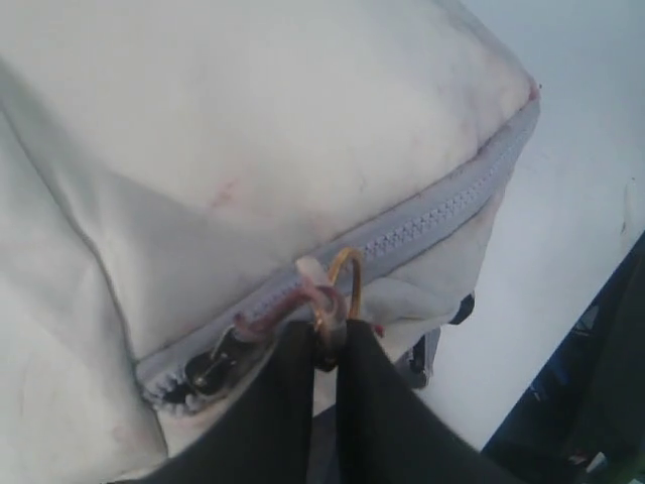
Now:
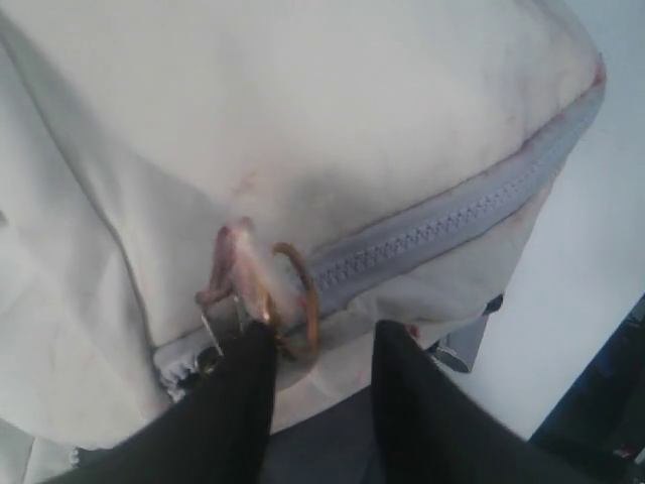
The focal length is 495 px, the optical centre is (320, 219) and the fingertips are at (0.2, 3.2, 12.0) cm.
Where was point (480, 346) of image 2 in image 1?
[433, 362]
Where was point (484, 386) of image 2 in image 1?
[440, 396]
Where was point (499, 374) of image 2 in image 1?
[454, 385]
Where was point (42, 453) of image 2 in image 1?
out of view
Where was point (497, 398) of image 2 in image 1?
[453, 407]
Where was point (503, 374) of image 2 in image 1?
[458, 384]
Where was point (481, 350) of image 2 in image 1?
[437, 363]
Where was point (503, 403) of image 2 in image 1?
[458, 412]
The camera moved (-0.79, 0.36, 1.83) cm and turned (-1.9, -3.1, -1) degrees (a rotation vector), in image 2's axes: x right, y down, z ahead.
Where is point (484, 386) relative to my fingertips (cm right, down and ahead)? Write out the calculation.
Same point in image 1: (440, 396)
Lens distortion: small
With the camera's turn undone = (440, 396) rotated by (1.9, 3.1, 1) degrees = (464, 382)
Disparity in x = 464 - 484 = -20 px
Pixels from centre = 464 - 320 = 144 px
Depth = (focal length * move right - pixels from centre * move ahead) / disparity = (495 * (-0.79) - 144 * 1.83) / (-20) = (-391.05 - 263.52) / (-20) = -654.57 / (-20) = 32.7 cm
Right of the camera ~ 10.7 cm
Down from the camera ~ 10.9 cm
From the fingertips = (right, down, depth) - fingertips = (10.7, 10.9, 32.7) - (0.2, 3.2, 12.0) = (10.5, 7.7, 20.7) cm
If I closed now, would that point be between the fingertips? no
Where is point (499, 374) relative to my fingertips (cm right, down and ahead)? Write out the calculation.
Same point in image 1: (454, 385)
Lens distortion: small
With the camera's turn undone = (454, 385) rotated by (1.9, 3.1, 1) degrees = (479, 372)
Disparity in x = 479 - 499 = -20 px
Pixels from centre = 479 - 320 = 159 px
Depth = (focal length * move right - pixels from centre * move ahead) / disparity = (495 * (-0.79) - 159 * 1.83) / (-20) = (-391.05 - 290.97) / (-20) = -682.02 / (-20) = 34.1 cm
Right of the camera ~ 12.2 cm
Down from the camera ~ 10.6 cm
From the fingertips = (right, down, depth) - fingertips = (12.2, 10.6, 34.1) - (0.2, 3.2, 12.0) = (12.0, 7.4, 22.1) cm
If I closed now, would that point be between the fingertips? no
